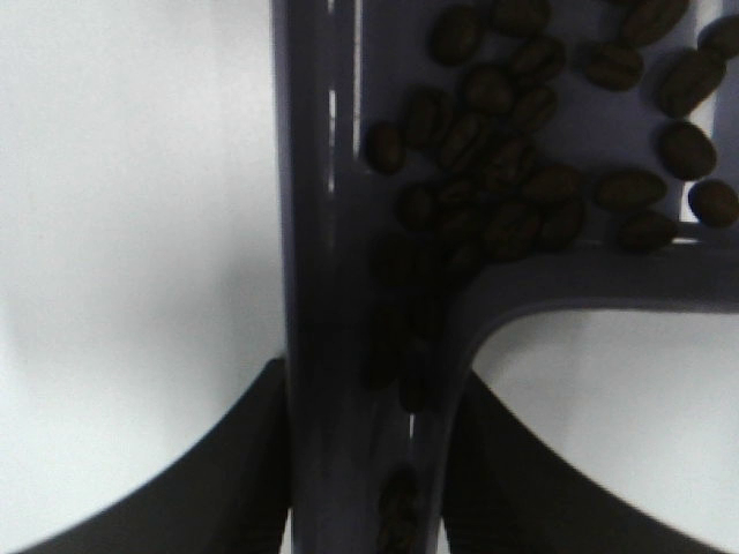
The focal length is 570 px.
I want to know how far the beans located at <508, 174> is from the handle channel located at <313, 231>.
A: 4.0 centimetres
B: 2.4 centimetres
A
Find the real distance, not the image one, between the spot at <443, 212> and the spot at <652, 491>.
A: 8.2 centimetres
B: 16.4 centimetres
A
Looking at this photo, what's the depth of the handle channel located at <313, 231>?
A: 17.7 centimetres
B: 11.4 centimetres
B
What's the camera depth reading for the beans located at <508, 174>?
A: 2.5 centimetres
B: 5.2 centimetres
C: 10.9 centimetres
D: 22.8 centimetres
C
